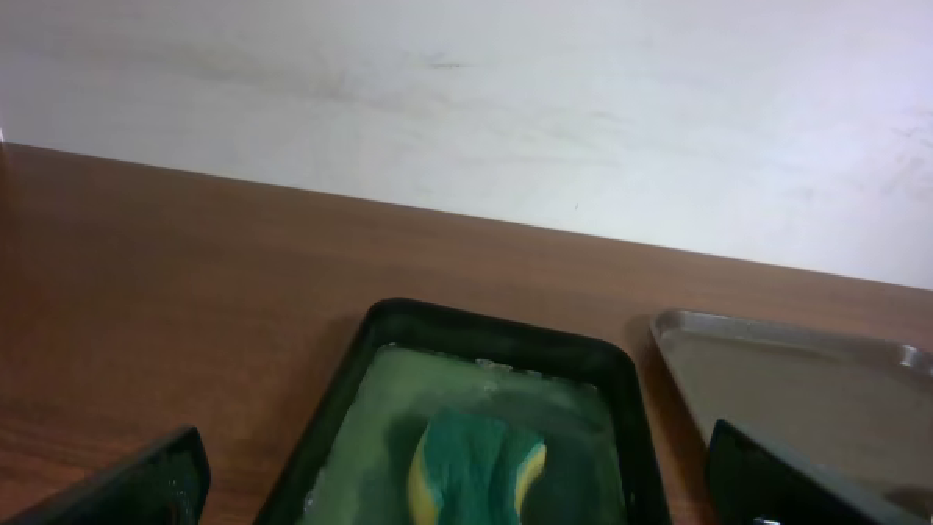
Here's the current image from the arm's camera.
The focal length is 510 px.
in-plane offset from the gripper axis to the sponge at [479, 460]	Right 0.01 m; down 0.13 m
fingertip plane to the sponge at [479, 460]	0.12 m
